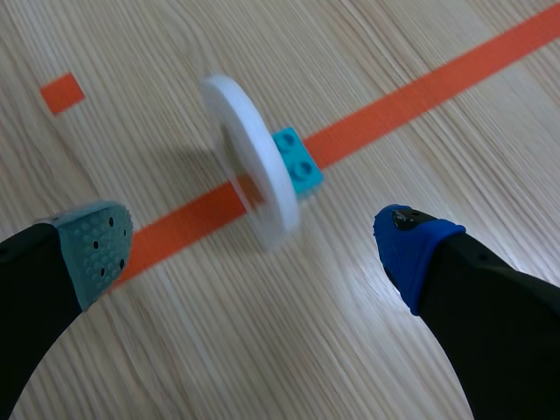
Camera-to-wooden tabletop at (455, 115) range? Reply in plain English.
The wooden tabletop at (455, 115) sits 20.3 cm from the camera.
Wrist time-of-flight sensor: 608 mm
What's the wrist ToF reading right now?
The wrist time-of-flight sensor reads 608 mm.
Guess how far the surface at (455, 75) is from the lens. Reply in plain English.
The depth at the surface at (455, 75) is 21.0 cm.
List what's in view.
There's a white curved piece, a small turquoise studded block, orange-red tape and two gripper fingers with teal and blue tips over a wood-grain surface.
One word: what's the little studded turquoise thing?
Brick
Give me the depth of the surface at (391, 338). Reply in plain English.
Looking through the camera, the surface at (391, 338) is about 17.0 cm away.
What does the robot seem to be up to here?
It seems to be moving in to pick up something from the table between its two fingers.
